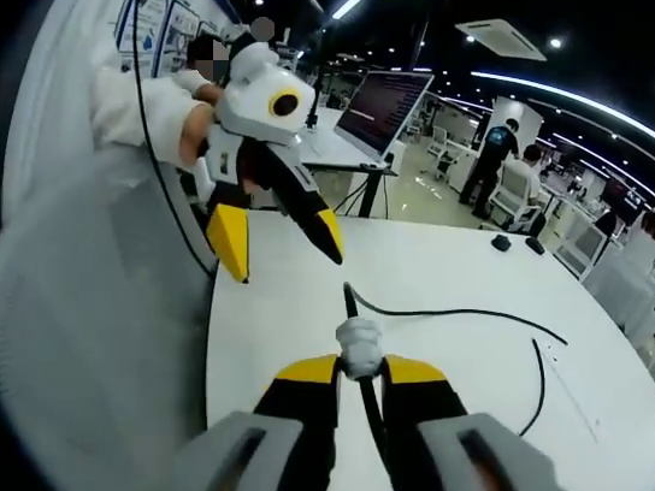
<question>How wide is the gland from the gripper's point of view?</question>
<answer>0.8 inches</answer>
